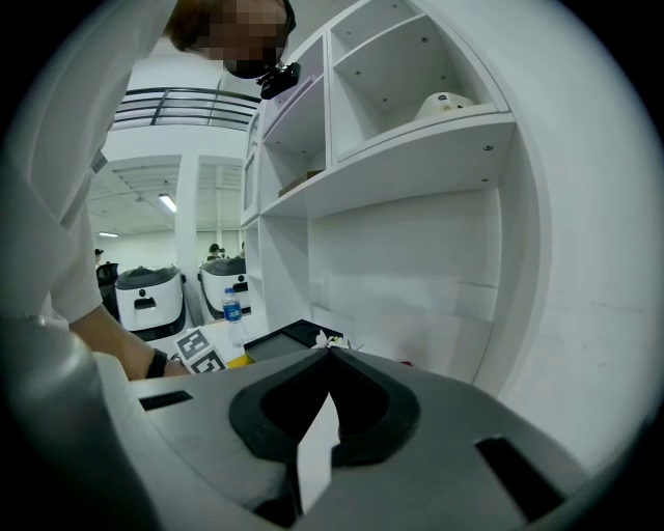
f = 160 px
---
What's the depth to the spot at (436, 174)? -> 0.244 metres.
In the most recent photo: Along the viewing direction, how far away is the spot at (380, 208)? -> 0.488 metres.
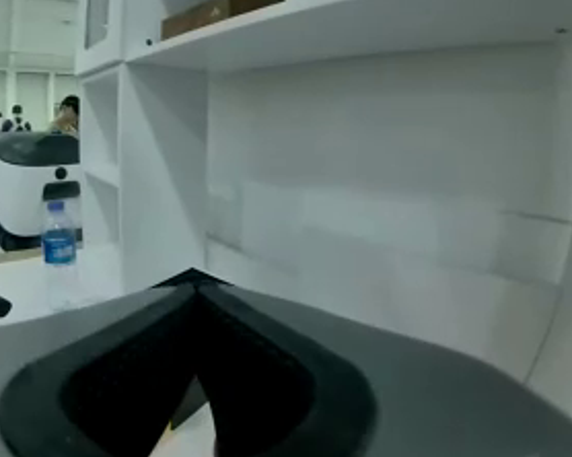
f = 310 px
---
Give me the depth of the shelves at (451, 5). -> 0.234 metres.
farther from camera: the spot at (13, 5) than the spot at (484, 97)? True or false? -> True.
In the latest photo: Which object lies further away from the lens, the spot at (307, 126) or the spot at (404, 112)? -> The spot at (307, 126).
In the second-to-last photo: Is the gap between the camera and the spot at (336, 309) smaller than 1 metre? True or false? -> True.
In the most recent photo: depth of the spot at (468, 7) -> 0.236 metres.
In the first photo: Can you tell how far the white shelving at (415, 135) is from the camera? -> 0.154 metres.
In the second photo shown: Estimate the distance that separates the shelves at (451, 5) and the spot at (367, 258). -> 0.426 metres.
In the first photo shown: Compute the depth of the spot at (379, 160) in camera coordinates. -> 0.218 metres.
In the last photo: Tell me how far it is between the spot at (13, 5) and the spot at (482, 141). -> 3.636 metres.
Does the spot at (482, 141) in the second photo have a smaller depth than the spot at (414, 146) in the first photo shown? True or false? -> False.
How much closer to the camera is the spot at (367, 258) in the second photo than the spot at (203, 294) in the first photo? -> 0.526 metres.
